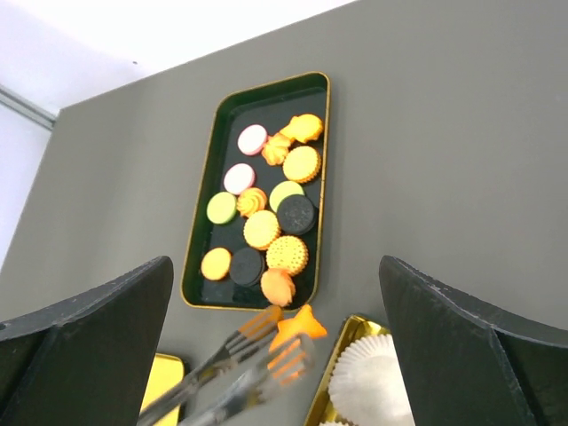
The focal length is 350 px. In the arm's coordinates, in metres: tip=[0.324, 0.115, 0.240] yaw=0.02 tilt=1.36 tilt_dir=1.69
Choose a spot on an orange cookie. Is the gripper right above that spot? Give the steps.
Orange cookie: at (303, 163)
Spot straight below the gripper: (372, 326)
Gap right in the image ~ -0.065 m
Gap up in the image ~ 0.197 m
Image right, in the arm's axes = (cos(yaw), sin(yaw)) = (cos(0.02), sin(0.02)) = (1.000, 0.020)
Image up, in the arm's axes = (-sin(yaw), cos(yaw)) = (-0.020, 1.000)
Move = gap right * image right + gap up * image up = -0.065 * (1.000, 0.020) + 0.197 * (-0.020, 1.000) = (-0.069, 0.196) m
New position = tip + move = (0.324, 0.115) + (-0.069, 0.196) = (0.255, 0.311) m
Distance to move = sqrt((-0.069)**2 + 0.196**2) = 0.208 m
Lined up (within 0.02 m)? 0.208 >= 0.02, so no
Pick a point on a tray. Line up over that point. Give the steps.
Tray: at (269, 106)
Spot straight below the gripper: (372, 326)
Gap right in the image ~ -0.118 m
Gap up in the image ~ 0.320 m
Image right, in the arm's axes = (cos(yaw), sin(yaw)) = (cos(0.02), sin(0.02)) = (1.000, 0.020)
Image up, in the arm's axes = (-sin(yaw), cos(yaw)) = (-0.020, 1.000)
Move = gap right * image right + gap up * image up = -0.118 * (1.000, 0.020) + 0.320 * (-0.020, 1.000) = (-0.124, 0.318) m
New position = tip + move = (0.324, 0.115) + (-0.124, 0.318) = (0.200, 0.433) m
Distance to move = sqrt((-0.124)**2 + 0.318**2) = 0.341 m
Lined up before moving (within 0.02 m)? 0.341 >= 0.02, so no
